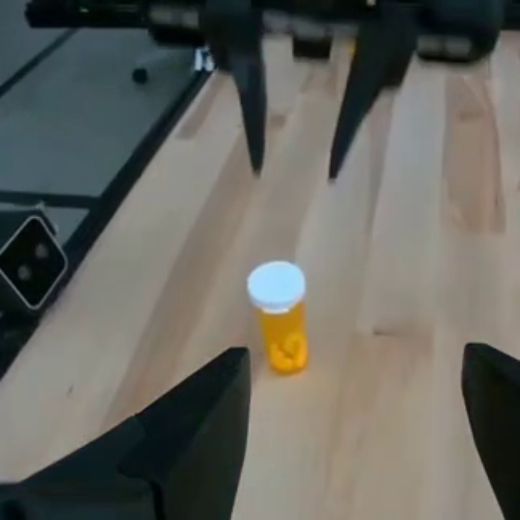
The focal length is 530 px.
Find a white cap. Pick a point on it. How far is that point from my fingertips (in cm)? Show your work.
Where the fingertips would meet: pixel (368, 373), depth ≈ 10.9 cm
White cap: pixel (276, 281), depth ≈ 23.7 cm
Ahead = object depth − fingertip depth = 23.7 − 10.9 = 12.8 cm
Right of the fingertips ≈ -2.9 cm
Down from the fingertips ≈ -2.0 cm
Distance = √(ahead² + right² + down²) = √(12.8² + (-2.9)² + (-2.0)²) = 13.3 cm
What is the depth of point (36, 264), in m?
0.301
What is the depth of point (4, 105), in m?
2.211
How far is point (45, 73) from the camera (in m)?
2.413
